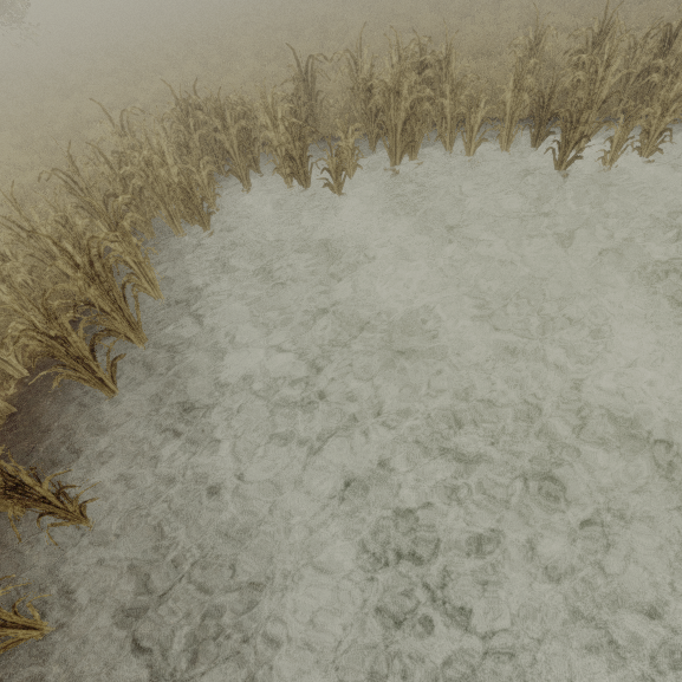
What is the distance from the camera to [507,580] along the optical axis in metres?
3.32

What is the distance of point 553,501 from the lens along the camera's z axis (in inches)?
147

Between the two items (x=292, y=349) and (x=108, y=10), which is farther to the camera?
(x=108, y=10)

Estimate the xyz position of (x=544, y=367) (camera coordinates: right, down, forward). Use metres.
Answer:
(2.56, 0.34, 4.79)

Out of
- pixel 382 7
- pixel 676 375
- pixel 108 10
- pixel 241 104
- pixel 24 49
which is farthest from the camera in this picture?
pixel 108 10

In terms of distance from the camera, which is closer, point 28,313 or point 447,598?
point 447,598

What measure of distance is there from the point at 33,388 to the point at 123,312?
1.78m

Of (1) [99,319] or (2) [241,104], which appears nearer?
(1) [99,319]

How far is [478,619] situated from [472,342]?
3.16 metres

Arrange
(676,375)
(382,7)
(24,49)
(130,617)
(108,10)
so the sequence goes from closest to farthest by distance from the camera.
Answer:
(130,617), (676,375), (382,7), (24,49), (108,10)

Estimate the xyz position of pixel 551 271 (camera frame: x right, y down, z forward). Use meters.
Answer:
(3.23, -1.06, 5.89)

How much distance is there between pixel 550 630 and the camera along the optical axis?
306 centimetres

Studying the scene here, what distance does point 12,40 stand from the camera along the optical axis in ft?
110

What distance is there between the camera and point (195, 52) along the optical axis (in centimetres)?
1737

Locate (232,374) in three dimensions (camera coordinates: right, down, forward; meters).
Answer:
(-1.51, 0.47, 5.20)

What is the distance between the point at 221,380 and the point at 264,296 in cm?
173

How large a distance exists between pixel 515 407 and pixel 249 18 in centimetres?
2647

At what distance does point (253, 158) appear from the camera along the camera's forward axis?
8.89 m

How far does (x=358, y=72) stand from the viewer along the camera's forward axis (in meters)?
8.75

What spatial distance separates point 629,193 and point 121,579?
934cm

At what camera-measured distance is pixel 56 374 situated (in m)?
5.52

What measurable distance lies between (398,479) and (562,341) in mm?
2905

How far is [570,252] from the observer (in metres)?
6.11
